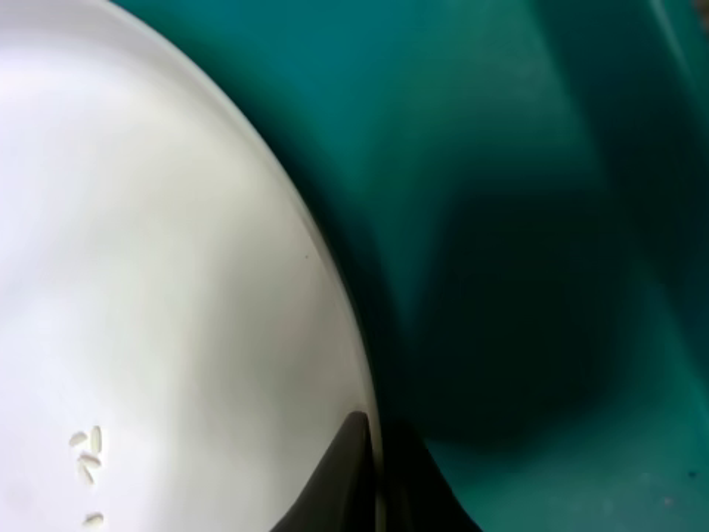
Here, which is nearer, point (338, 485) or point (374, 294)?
point (338, 485)

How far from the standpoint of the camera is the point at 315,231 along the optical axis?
99 millimetres

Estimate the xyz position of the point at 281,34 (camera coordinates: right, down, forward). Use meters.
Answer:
(-0.015, -0.047, 0.097)

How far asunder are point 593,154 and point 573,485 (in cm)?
6.3

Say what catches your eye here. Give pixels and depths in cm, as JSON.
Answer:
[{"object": "plate", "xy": [101, 266], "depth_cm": 11.7}]

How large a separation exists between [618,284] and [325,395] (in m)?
0.061

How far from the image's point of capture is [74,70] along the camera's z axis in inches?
4.29

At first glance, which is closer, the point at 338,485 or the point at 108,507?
the point at 338,485

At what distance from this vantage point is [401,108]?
0.091 m

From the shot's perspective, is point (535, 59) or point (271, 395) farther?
point (271, 395)

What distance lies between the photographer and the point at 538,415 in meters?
0.091

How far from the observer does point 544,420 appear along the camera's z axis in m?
0.091

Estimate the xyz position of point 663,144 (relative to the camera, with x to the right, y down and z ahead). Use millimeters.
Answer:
(50, -20, 75)

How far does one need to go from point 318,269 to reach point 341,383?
0.96 inches

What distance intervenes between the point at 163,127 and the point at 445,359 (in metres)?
0.078

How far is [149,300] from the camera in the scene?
4.52 inches

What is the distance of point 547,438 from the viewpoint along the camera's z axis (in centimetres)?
9.1

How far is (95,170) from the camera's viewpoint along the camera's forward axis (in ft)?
0.370
